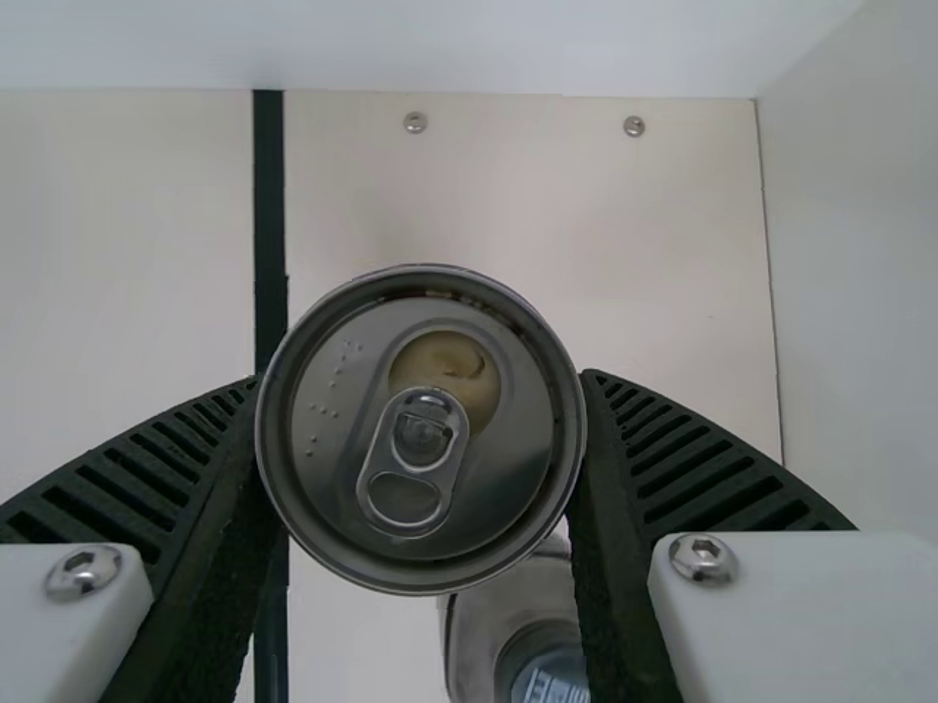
Hey, how wide's the can located at 421,425? -> Roughly 5.3 cm.
